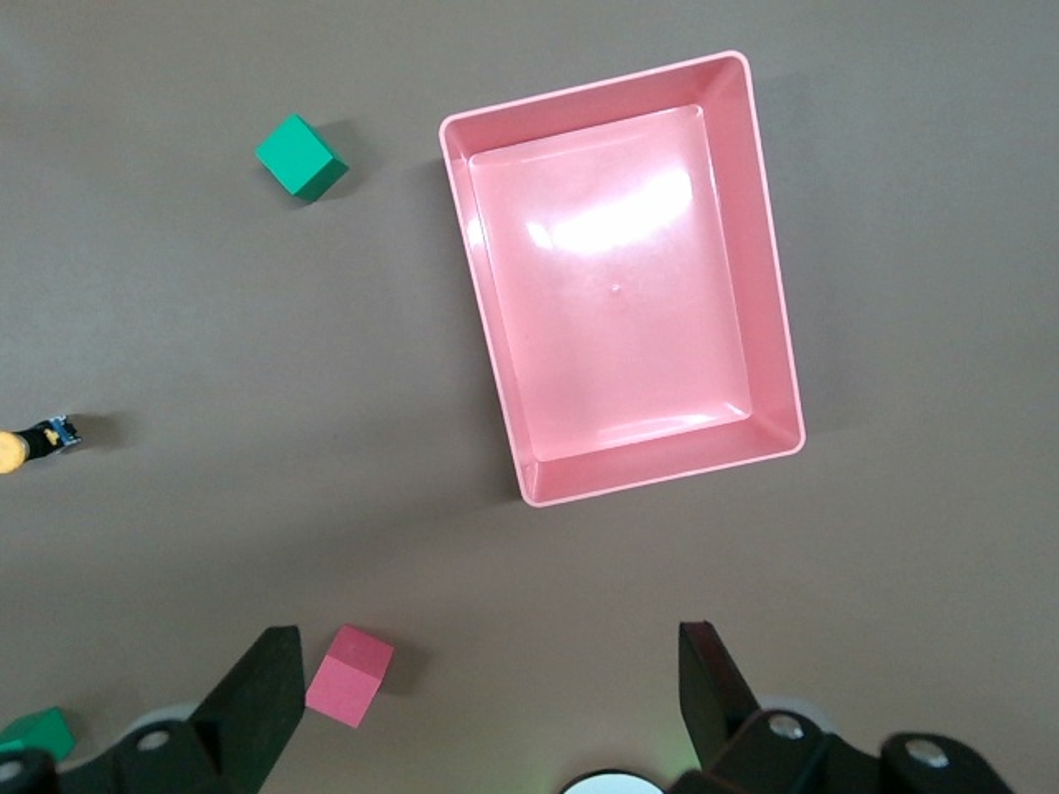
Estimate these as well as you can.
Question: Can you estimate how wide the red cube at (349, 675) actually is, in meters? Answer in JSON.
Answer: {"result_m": 0.061}

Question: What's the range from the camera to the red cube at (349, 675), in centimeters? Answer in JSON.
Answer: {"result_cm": 61.8}

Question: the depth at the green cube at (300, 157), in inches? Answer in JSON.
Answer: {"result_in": 21.3}

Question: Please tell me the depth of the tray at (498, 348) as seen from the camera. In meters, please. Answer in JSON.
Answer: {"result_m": 0.550}

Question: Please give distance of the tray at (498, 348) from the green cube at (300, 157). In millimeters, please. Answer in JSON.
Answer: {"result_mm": 233}

